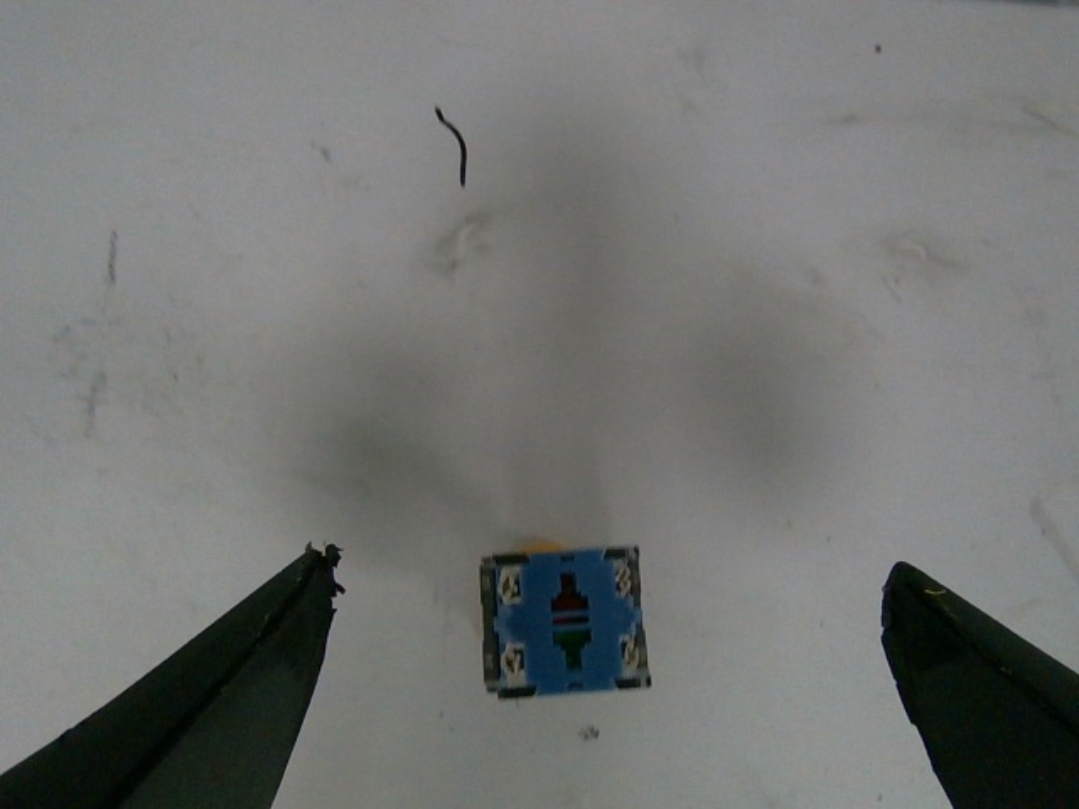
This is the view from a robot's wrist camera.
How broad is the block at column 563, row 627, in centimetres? 3.3 cm
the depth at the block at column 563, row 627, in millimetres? 139 mm
